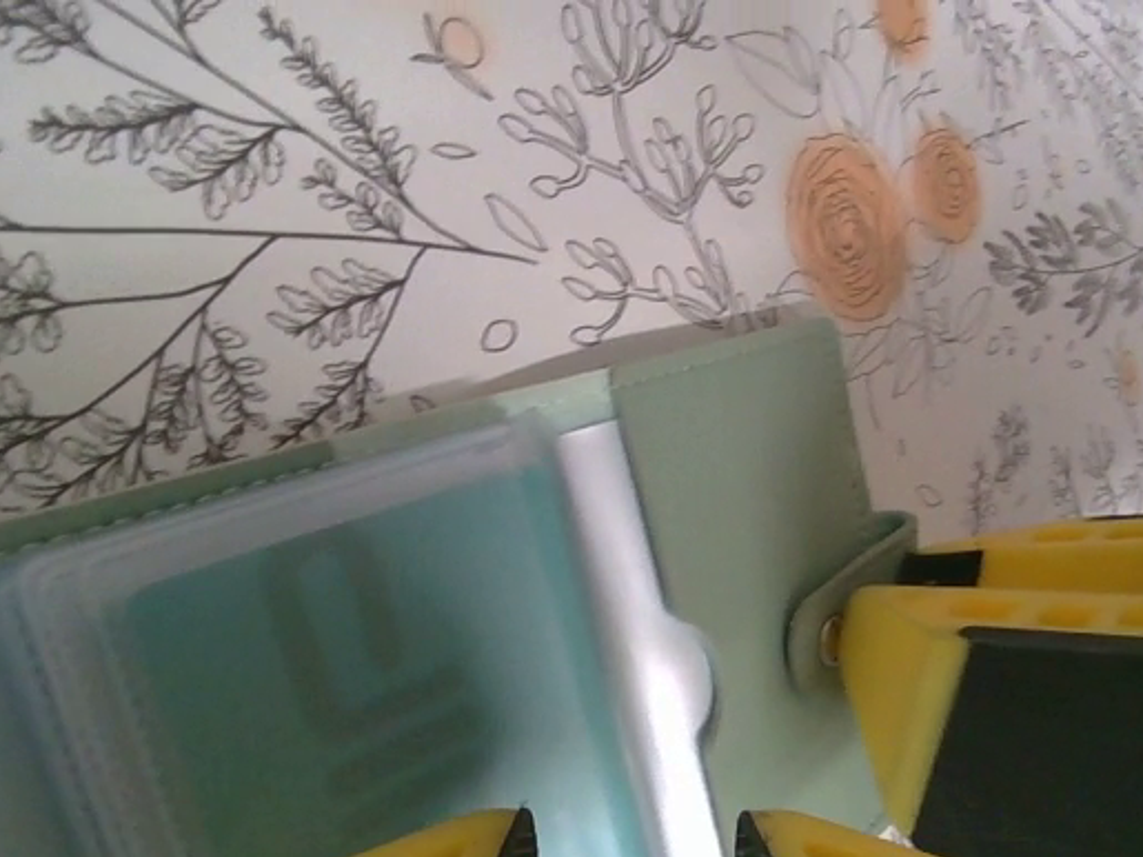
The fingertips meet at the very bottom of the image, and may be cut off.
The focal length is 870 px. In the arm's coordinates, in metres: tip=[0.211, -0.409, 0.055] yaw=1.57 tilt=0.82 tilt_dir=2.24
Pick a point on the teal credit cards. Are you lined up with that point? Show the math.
Teal credit cards: at (345, 669)
Spot straight below the gripper: (483, 790)
Offset right in the image ≈ -0.019 m
Offset up in the image ≈ 0.019 m
Image right, in the arm's axes = (cos(yaw), sin(yaw)) = (cos(1.57), sin(1.57)) = (0.001, 1.000)
Image up, in the arm's axes = (-sin(yaw), cos(yaw)) = (-1.000, 0.001)
Move = offset right × image right + offset up × image up = -0.019 × (0.001, 1.000) + 0.019 × (-1.000, 0.001) = (-0.019, -0.019) m
New position = tip + move = (0.211, -0.409) + (-0.019, -0.019) = (0.192, -0.428) m
Length of the move = √((-0.019)² + (-0.019)²) = 0.027 m
Lined up (within 0.02 m)? 0.027 ≥ 0.02, so no
